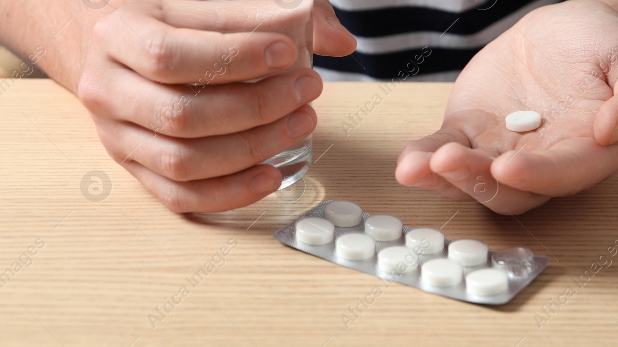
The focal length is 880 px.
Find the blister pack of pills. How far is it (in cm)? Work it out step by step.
Location: (412, 253)
Edge pixels: (282, 227), (530, 281)
Size in the image = √((530 − 282)² + (281 − 227)²) = 254 px
Physical size ≈ 10.0 cm
Depth = focal length × physical size / size in the image = 880 × 10.0 / 254 = 34.6 cm
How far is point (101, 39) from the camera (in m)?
0.380
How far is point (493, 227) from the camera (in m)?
0.373
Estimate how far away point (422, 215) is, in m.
0.379
